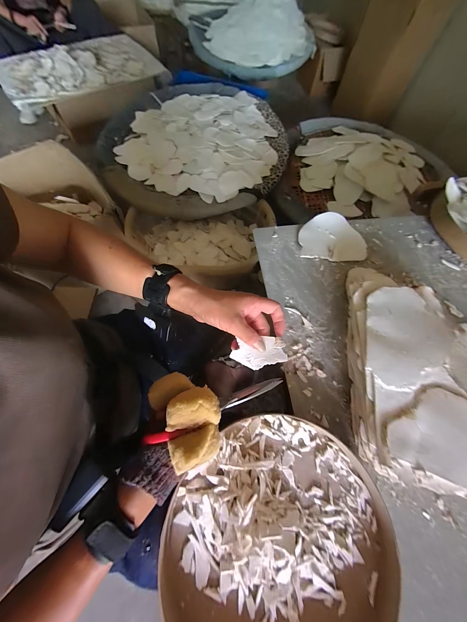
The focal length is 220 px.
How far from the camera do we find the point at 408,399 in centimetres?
32.2

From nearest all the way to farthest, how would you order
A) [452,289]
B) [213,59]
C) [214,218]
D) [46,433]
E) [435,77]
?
1. [46,433]
2. [452,289]
3. [214,218]
4. [435,77]
5. [213,59]

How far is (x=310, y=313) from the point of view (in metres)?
0.462

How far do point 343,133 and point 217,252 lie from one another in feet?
3.010

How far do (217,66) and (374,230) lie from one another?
1.982 meters

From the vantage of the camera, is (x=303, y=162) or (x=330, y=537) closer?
(x=330, y=537)

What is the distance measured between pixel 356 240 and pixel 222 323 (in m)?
0.416

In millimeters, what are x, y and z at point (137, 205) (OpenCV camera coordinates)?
(-397, -437, 912)

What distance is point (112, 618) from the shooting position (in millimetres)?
638

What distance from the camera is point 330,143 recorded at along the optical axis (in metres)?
1.011

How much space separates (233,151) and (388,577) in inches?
49.21

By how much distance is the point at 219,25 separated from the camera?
1.673m

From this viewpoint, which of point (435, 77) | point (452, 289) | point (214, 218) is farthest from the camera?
point (435, 77)

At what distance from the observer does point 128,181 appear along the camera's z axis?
0.960 meters

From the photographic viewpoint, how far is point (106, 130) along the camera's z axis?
113.6cm

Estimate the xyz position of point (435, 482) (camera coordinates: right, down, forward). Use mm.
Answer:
(250, 211, 287)

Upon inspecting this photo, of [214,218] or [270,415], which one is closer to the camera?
[270,415]

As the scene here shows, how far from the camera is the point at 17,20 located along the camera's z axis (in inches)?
57.08

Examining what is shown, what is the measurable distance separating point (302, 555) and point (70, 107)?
2.136m

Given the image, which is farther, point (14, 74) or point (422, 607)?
point (14, 74)

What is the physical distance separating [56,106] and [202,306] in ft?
6.134

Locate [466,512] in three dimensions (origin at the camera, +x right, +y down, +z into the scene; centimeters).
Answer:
(35.3, 30.4, 35.3)

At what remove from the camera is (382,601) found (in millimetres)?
302
